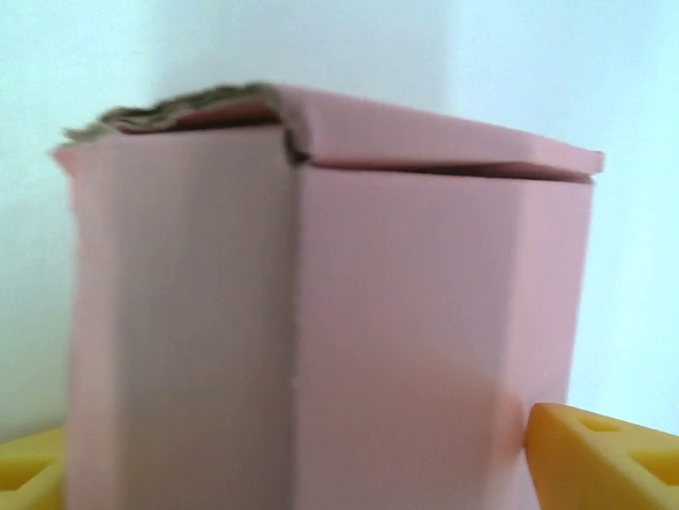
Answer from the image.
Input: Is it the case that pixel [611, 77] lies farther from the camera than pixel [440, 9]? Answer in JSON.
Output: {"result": true}
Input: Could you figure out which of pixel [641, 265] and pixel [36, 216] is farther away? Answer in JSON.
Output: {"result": "pixel [641, 265]"}
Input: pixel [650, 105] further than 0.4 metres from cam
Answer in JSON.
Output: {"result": false}
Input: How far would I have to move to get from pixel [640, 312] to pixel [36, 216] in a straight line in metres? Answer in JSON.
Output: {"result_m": 0.26}
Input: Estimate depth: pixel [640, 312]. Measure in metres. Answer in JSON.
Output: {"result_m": 0.23}
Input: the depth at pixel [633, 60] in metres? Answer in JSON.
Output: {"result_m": 0.19}
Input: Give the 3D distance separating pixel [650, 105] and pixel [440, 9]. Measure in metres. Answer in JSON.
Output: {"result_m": 0.14}
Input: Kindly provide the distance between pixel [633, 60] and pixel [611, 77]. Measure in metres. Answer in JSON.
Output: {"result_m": 0.02}
